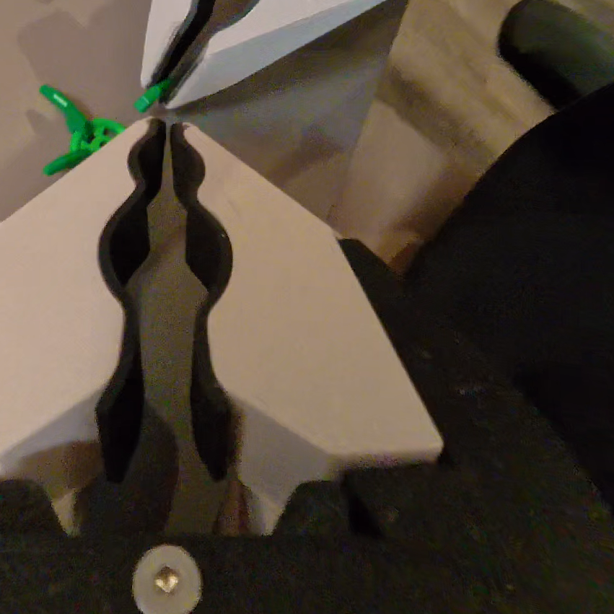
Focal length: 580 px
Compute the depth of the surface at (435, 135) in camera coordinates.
25.3 cm
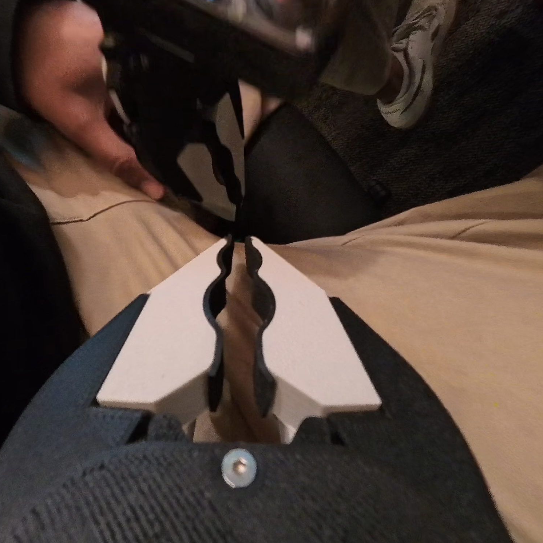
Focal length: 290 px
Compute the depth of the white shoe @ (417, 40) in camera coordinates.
65.1 cm
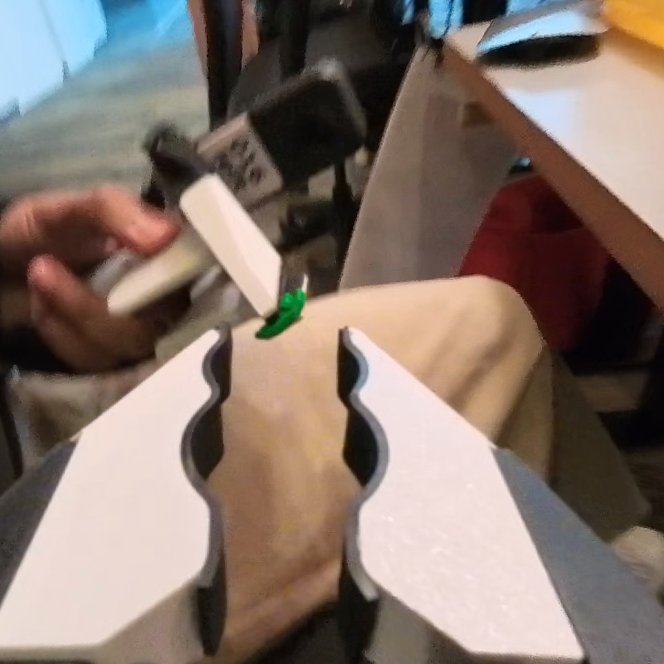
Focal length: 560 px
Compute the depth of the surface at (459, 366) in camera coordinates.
41.2 cm
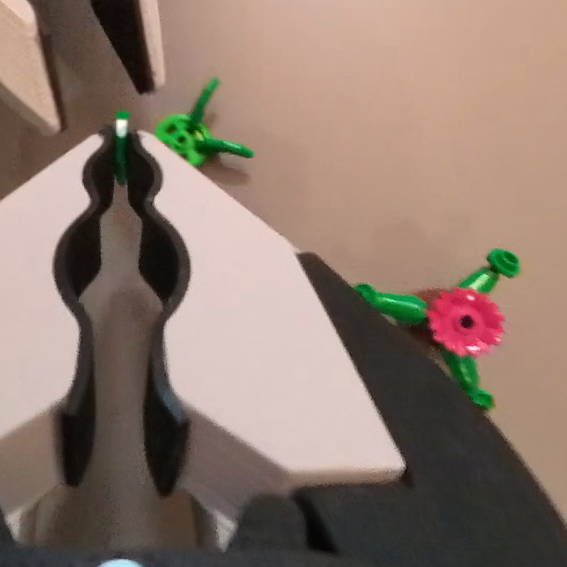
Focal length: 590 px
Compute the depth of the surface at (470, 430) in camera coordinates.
8.0 cm
